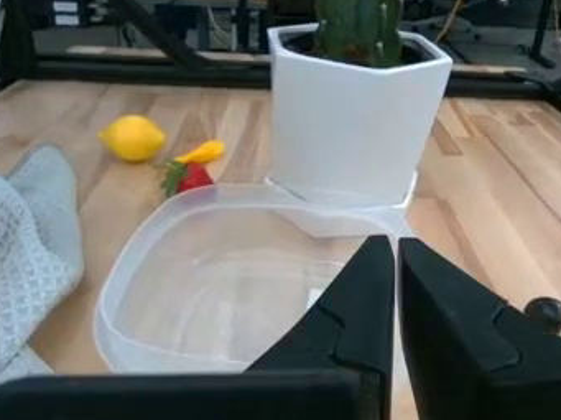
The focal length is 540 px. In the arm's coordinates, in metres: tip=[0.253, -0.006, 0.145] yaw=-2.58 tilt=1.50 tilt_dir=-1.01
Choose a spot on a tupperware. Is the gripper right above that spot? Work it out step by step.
Tupperware: at (229, 287)
Where the gripper would land: below the picture
Gap right in the picture ≈ -0.082 m
Gap up in the picture ≈ 0.193 m
Picture right, in the arm's axes = (cos(yaw), sin(yaw)) = (cos(-2.58), sin(-2.58)) = (-0.846, -0.533)
Picture up, in the arm's axes = (-sin(yaw), cos(yaw)) = (0.533, -0.846)
Move = gap right × picture right + gap up × picture up = -0.082 × (-0.846, -0.533) + 0.193 × (0.533, -0.846) = (0.172, -0.120) m
New position = tip + move = (0.253, -0.006) + (0.172, -0.120) = (0.425, -0.126) m
Distance to move = √(0.172² + (-0.120)²) = 0.210 m
Lined up (within 0.02 m)? 0.210 ≥ 0.02, so no
